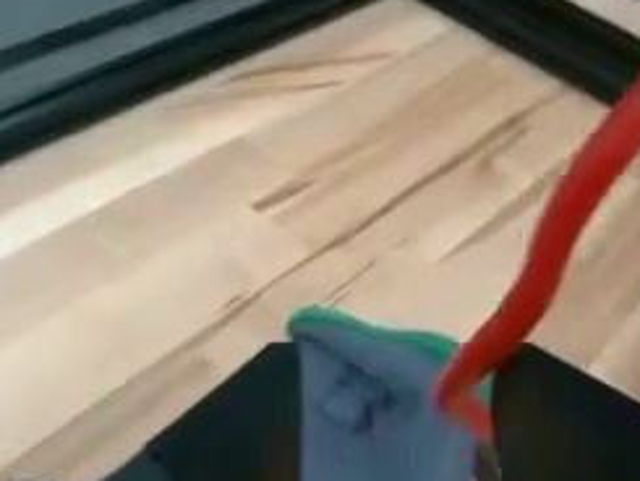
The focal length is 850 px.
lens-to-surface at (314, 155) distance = 47.1 cm.
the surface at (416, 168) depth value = 48.2 cm.
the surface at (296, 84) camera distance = 51.8 cm.
